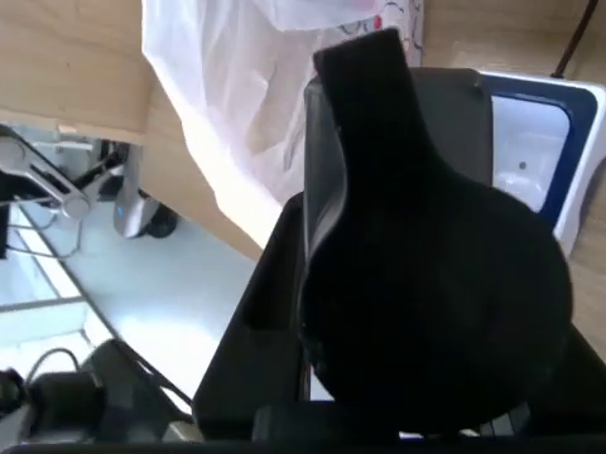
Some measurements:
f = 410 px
Operator: Any idea how far the spot at 24,168 is from the spot at 62,409 in centimetres? Number only.
Robot: 137.4
Operator: Is the spot at 121,276 nearer to the camera than the spot at 62,409, or the other way round?
Robot: spot at 62,409
Operator: I want to know how far the spot at 601,77 is from the camera. Give it in centimetres. Number only.
Robot: 25.6
Operator: Judging by depth only, is the spot at 280,182 nearer to the viewer than the spot at 24,168? (Y/N)
Robot: Y
Operator: how far away is the spot at 280,182 from the spot at 121,276
Give it in centimetres. Number only.
Robot: 214.1
